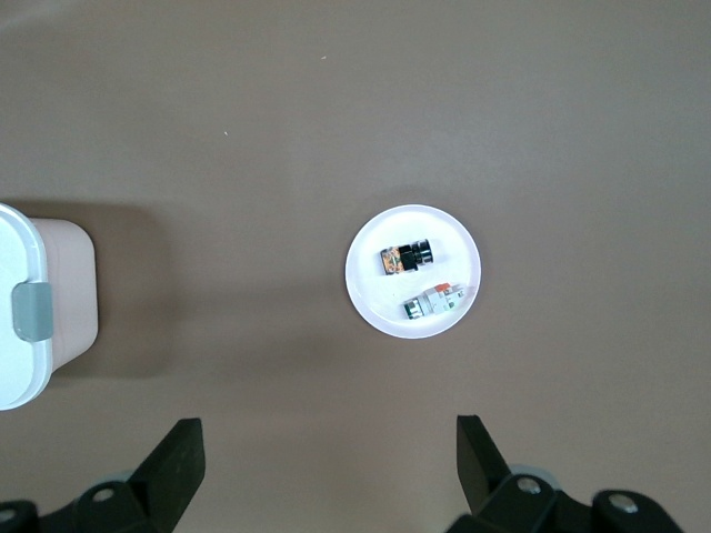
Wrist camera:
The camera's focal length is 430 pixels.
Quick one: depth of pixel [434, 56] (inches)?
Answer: 22.4 inches from the camera.
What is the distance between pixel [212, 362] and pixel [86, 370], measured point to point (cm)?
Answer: That's roughly 19.4 centimetres.
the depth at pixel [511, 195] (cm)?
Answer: About 58.9 centimetres.
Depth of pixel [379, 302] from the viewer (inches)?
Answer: 24.0 inches from the camera.
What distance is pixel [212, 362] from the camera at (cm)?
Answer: Looks like 63.1 centimetres.
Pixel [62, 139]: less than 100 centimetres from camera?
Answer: Yes.
